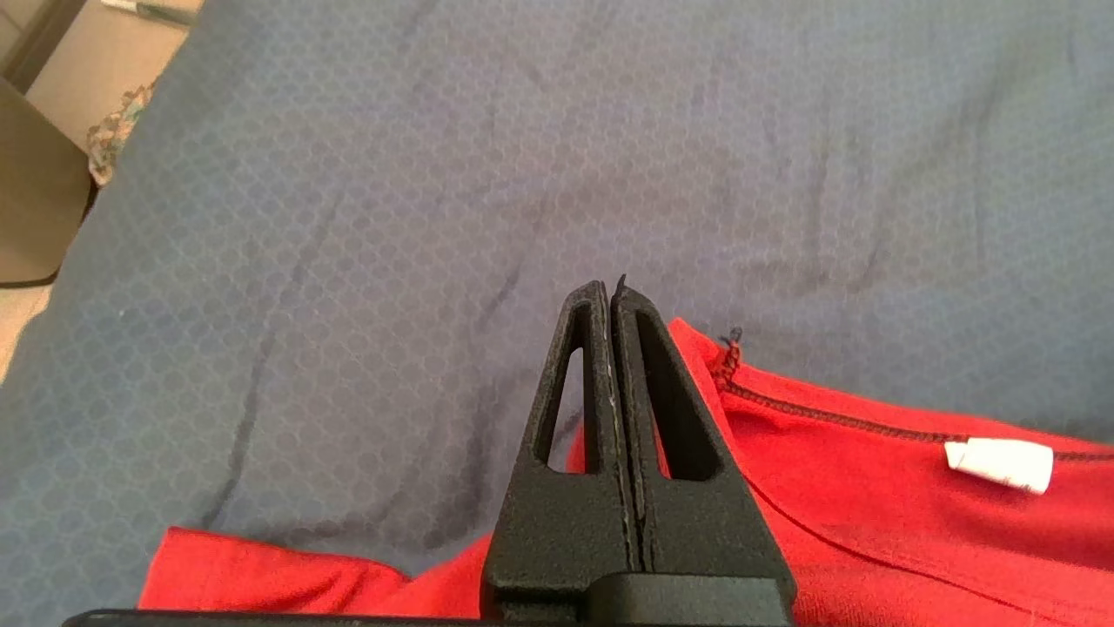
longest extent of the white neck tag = 3 cm
